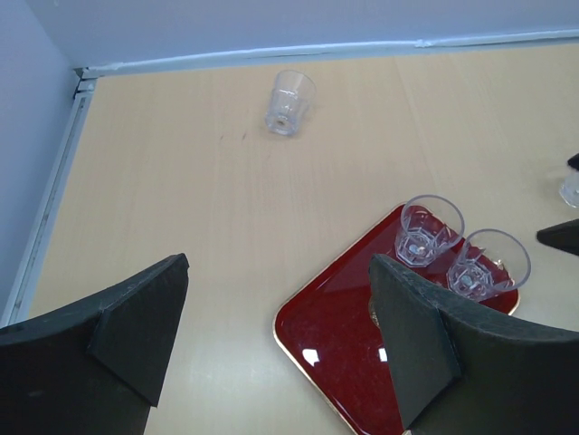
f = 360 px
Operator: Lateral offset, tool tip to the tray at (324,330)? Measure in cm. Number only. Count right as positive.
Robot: 4.0
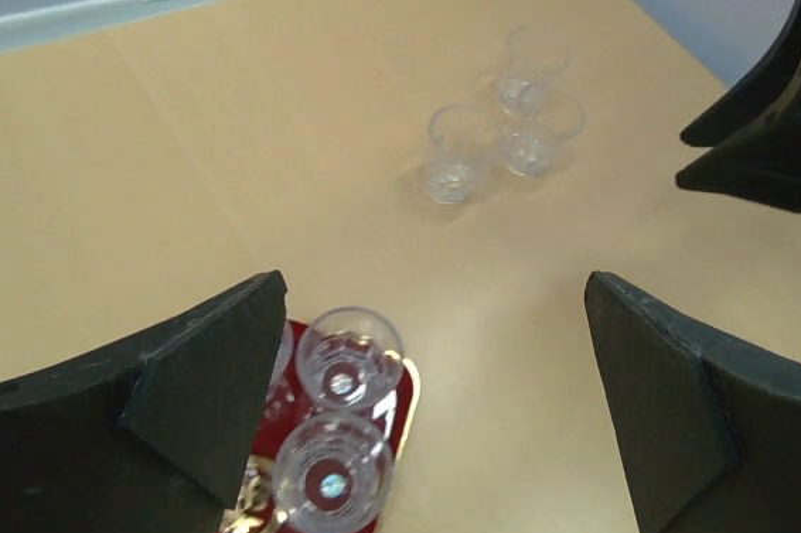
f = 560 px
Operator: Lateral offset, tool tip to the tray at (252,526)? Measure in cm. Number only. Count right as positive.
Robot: -11.7
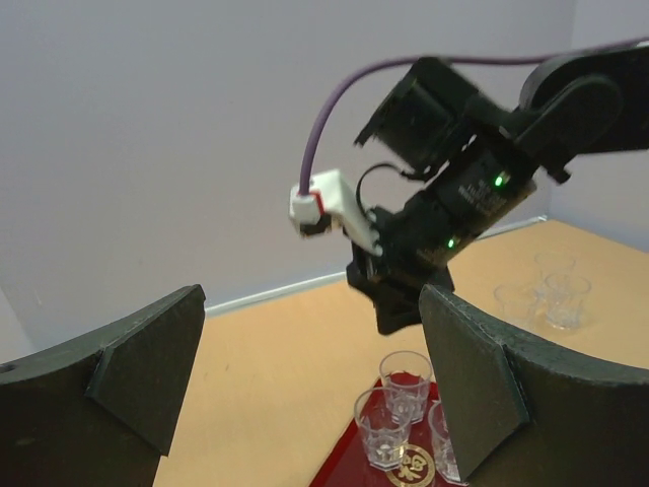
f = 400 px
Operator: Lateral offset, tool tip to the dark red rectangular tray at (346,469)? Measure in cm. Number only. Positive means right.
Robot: 2.7
